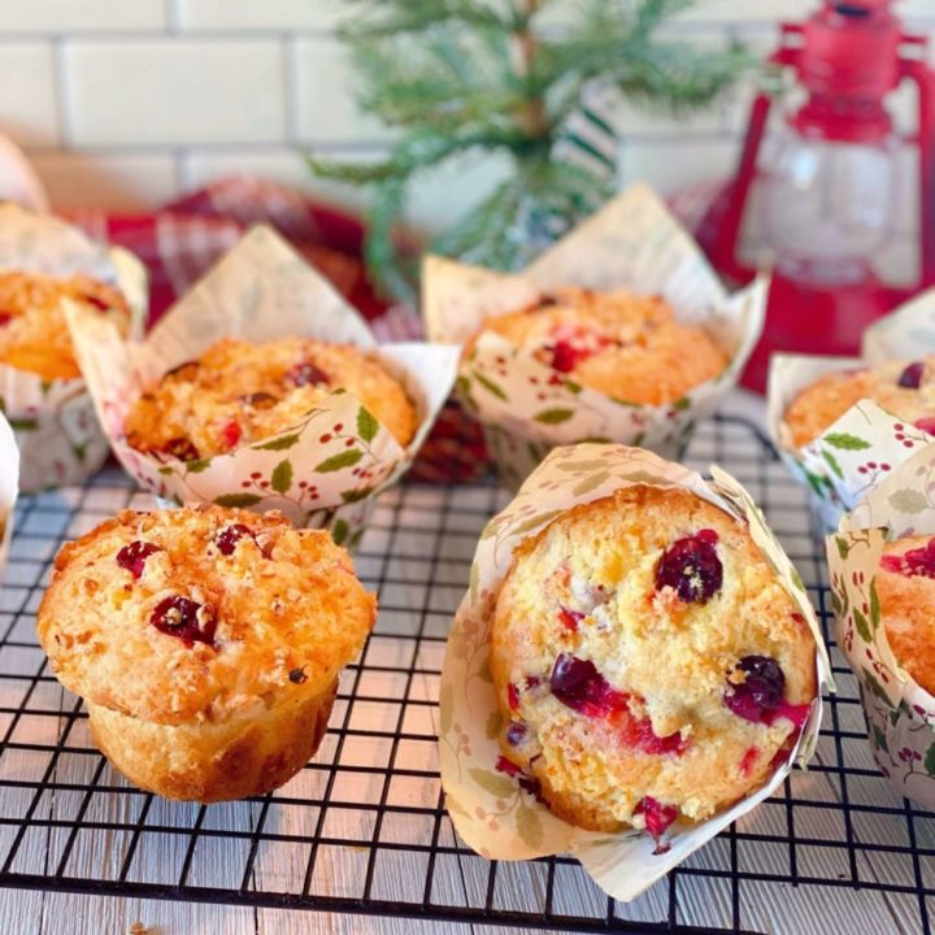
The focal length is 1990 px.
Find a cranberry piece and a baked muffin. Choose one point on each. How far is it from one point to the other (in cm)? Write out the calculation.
Cranberry piece: at (691, 568), depth ≈ 46.1 cm
Baked muffin: at (648, 661), depth ≈ 45.4 cm
Gap in the image plane ≈ 2.3 cm
Depth gap = 46.1 - 45.4 = 0.7 cm
Total distance = √(gap in the image plane² + depth gap²) = √(2.3² + 0.7²) = 2.4 cm
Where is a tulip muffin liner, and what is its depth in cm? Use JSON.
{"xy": [478, 709], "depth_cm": 48.0}
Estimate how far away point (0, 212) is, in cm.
63.1
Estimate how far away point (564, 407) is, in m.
0.559
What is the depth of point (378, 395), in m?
0.567
